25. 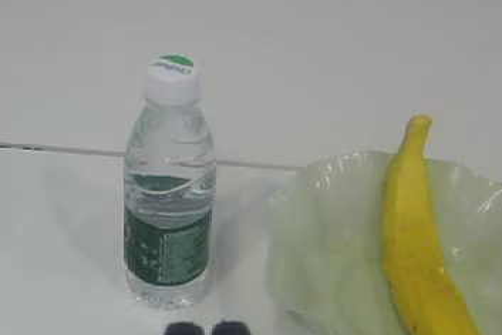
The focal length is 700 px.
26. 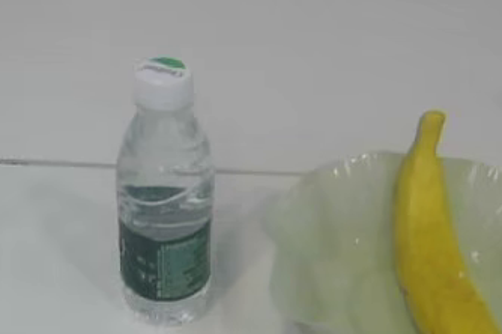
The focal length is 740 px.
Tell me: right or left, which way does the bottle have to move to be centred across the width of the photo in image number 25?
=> right
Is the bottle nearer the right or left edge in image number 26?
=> left
